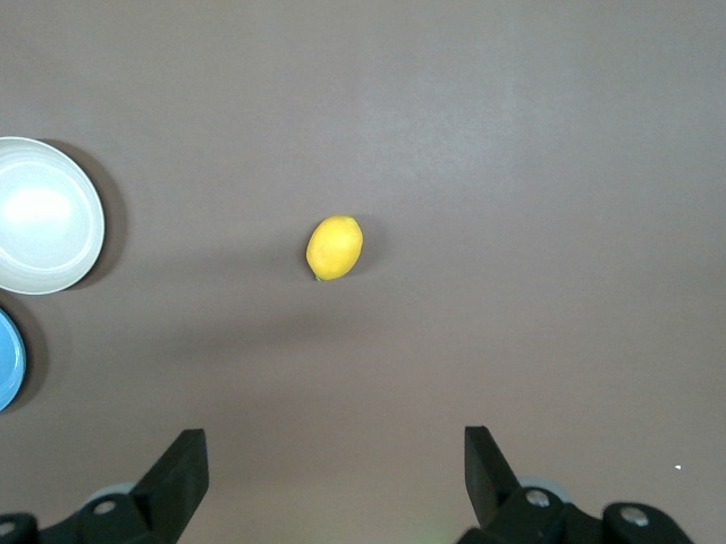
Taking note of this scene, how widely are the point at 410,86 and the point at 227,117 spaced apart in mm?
231

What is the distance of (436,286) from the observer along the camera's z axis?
1.938 ft

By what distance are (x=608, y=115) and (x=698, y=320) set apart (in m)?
0.310

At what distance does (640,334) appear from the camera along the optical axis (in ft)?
1.982

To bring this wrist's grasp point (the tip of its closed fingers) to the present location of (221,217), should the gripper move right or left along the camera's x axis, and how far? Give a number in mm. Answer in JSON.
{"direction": "left", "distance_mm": 177}

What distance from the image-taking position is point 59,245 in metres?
0.571

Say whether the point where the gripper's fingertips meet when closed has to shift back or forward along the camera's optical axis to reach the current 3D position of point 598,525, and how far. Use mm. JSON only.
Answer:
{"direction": "back", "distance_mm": 63}

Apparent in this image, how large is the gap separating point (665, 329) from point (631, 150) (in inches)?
9.90

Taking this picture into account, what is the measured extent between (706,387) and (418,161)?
52.1 cm

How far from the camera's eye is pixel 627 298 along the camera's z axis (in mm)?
594

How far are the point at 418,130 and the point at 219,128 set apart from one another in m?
0.250

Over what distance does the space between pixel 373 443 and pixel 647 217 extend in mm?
486

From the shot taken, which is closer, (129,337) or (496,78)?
(496,78)

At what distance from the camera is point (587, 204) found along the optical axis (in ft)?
1.870

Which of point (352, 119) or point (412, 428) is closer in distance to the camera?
point (352, 119)

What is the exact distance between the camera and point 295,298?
59.4cm

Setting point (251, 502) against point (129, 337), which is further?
point (251, 502)

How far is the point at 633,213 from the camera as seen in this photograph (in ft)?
1.877

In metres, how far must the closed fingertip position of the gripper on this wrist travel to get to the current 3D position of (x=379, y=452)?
0.515

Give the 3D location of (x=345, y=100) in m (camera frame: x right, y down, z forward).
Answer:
(-0.025, -0.216, 0.545)

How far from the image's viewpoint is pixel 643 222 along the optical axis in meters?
0.574

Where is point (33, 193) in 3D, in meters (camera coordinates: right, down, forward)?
(-0.427, -0.104, 0.559)

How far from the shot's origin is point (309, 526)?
66.0 centimetres

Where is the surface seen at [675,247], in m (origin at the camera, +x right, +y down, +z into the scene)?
(0.414, -0.035, 0.581)

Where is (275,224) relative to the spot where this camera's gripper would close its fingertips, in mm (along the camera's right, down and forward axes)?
(-108, -124, 411)
